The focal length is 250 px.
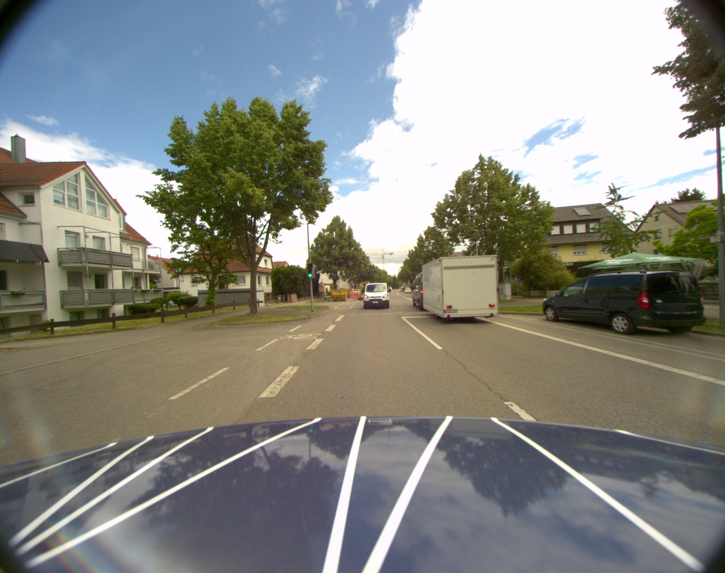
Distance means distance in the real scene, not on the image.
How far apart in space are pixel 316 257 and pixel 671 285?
38.6 meters

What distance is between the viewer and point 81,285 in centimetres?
1770

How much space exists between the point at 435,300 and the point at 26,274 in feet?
79.5

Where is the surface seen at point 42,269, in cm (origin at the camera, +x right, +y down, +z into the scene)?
(-1972, -122, 1561)

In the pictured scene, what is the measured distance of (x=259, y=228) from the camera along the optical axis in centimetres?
1555

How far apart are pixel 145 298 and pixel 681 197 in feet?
290

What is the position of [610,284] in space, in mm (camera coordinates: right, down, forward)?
(7456, -160, 7691)

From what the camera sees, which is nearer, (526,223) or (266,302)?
(526,223)

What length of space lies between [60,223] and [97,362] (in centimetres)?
1724

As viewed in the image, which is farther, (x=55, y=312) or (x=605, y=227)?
(x=605, y=227)

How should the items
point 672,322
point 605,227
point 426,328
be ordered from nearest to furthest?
point 672,322 < point 426,328 < point 605,227

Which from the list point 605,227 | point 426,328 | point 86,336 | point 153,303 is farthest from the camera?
point 605,227

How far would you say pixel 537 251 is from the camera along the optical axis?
719 inches

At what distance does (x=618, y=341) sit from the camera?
7.05 m

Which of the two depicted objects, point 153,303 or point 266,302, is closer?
point 153,303

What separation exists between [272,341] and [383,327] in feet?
15.1

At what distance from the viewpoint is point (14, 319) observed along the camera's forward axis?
1499 cm

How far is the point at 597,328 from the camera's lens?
9.02m

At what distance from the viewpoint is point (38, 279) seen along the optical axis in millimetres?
15607

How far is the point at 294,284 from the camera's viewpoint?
1270 inches

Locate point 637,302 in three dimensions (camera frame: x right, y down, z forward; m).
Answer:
(7.47, 0.37, 6.96)

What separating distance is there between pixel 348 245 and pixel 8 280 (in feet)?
113

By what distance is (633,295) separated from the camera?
6990 millimetres
